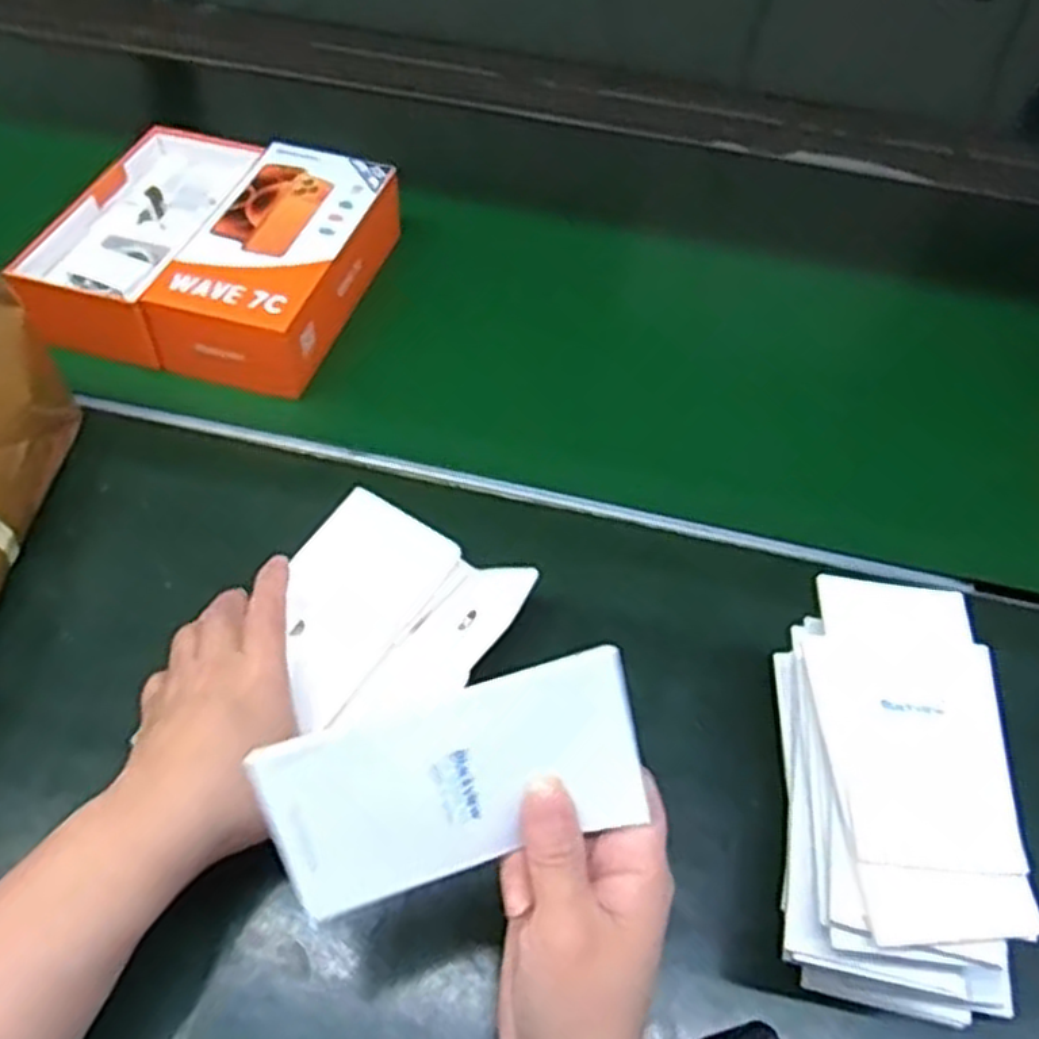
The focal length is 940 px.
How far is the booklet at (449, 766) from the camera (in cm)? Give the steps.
Edges: (271, 840), (634, 728)
Real span ≈ 12.6 cm
Span in the image = √((634 - 271)² + (840 - 728)²) = 380 px
Depth = focal length · real span / span in the image = 940 · 12.6 / 380 = 31.2 cm
